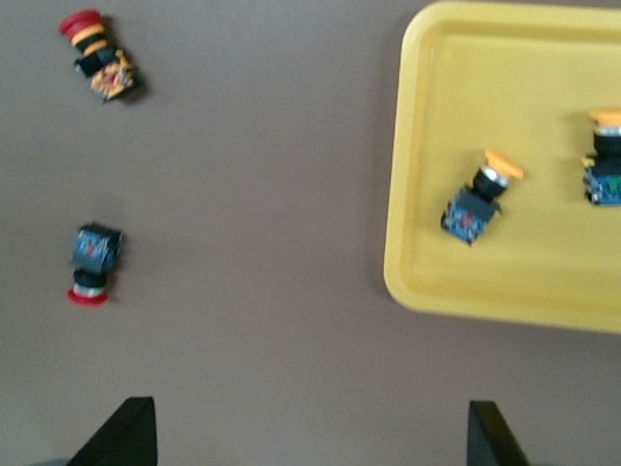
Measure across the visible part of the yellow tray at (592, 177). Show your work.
Real size ≈ 26.7 cm
Endpoints: (584, 328), (603, 9)
Size in pixels = √((603 - 584)² + (328 - 9)²) = 320 px
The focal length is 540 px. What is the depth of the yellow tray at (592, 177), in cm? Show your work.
Depth = focal length × real size / size in pixels = 540 × 26.7 / 320 = 45.1 cm
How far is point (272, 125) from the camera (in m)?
0.491
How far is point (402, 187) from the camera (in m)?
0.461
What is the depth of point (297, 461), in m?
0.585
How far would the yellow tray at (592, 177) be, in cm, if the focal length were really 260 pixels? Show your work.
Depth = focal length × real size / size in pixels = 260 × 26.7 / 320 = 21.7 cm
